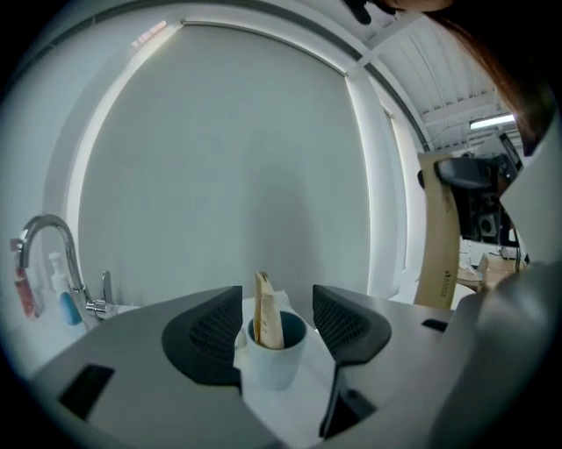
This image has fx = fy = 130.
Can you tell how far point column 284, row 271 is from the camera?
roughly 54.2 centimetres
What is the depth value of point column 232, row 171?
roughly 46.1 centimetres
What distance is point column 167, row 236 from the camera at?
roughly 35.9 centimetres
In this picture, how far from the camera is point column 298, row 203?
roughly 58.3 centimetres
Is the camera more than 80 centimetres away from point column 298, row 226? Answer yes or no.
no
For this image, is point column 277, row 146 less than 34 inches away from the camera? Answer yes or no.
yes
